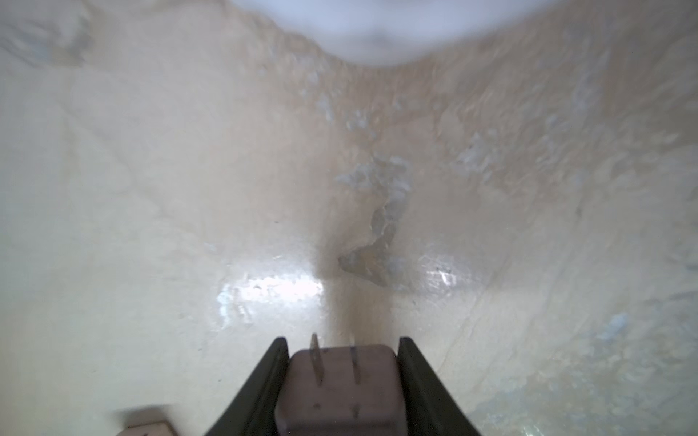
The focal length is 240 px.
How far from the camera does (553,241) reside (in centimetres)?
10.5

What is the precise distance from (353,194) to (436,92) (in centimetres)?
4.9

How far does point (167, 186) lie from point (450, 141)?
12.8 centimetres

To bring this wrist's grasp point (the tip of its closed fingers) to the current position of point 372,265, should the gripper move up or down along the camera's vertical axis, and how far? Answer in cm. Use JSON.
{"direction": "up", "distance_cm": 2.9}

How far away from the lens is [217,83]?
101mm

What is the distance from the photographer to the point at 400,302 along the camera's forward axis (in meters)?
0.119

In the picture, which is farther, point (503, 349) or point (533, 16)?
point (503, 349)

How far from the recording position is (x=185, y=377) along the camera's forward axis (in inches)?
5.75

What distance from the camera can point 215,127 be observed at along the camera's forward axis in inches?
4.16

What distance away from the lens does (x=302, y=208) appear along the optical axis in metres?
0.112

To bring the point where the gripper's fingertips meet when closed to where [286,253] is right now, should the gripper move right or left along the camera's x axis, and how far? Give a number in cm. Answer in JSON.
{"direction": "left", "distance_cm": 2.9}

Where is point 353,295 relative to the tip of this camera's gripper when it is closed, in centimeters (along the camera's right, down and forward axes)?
(0.4, -1.4, 2.6)

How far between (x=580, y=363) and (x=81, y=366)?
282 millimetres

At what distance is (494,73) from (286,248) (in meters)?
0.109

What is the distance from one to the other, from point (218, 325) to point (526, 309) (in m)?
0.156

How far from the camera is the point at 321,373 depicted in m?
0.074

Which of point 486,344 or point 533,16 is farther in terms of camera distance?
point 486,344

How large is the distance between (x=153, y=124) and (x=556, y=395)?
9.05 inches

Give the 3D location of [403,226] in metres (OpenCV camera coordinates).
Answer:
(0.026, 0.004, 0.109)

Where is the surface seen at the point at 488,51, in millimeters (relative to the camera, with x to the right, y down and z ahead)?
(52, -56, 89)

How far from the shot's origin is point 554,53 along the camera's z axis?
8.7 cm

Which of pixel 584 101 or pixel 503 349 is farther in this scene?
pixel 503 349

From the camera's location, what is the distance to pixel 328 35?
0.301ft

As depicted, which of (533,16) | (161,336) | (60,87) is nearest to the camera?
(533,16)

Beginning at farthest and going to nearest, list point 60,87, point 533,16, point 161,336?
point 161,336 → point 60,87 → point 533,16

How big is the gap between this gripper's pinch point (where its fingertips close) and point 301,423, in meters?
0.032

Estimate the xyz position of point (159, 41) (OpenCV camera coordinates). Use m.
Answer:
(-0.075, -0.066, 0.099)
